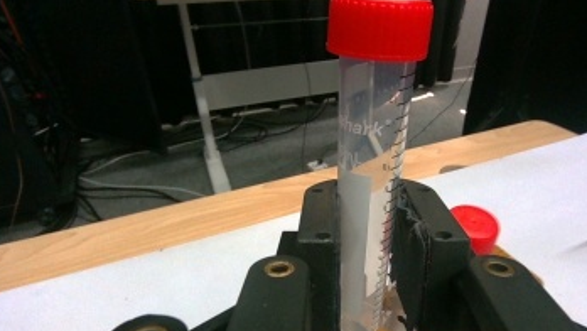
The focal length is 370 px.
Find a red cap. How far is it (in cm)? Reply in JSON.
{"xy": [378, 26], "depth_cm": 6.1}
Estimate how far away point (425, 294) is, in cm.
7.5
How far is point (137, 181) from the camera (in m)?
1.57
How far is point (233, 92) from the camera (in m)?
1.60
